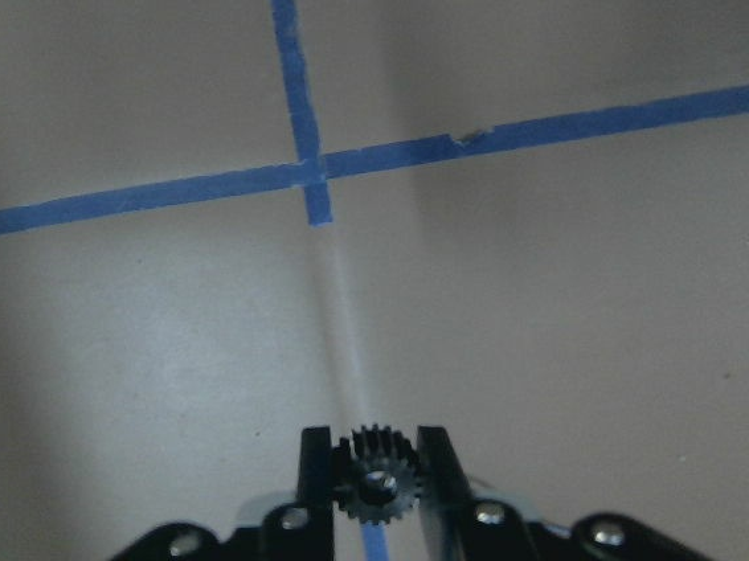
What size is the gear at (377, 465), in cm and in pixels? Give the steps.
Physical span ≈ 2.3 cm
Edge pixels: (376, 425), (379, 521)
Span in pixels = √((379 - 376)² + (521 - 425)²) = 96 px
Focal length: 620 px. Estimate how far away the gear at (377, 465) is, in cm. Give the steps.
Distance from the camera = focal length · physical span / span in pixels = 620 · 2.3 / 96 = 14.9 cm
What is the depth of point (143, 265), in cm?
25.3
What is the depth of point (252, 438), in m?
0.268
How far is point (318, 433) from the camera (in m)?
0.149
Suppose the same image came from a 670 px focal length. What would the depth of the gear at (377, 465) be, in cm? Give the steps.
Distance from the camera = focal length · physical span / span in pixels = 670 · 2.3 / 96 = 16.1 cm
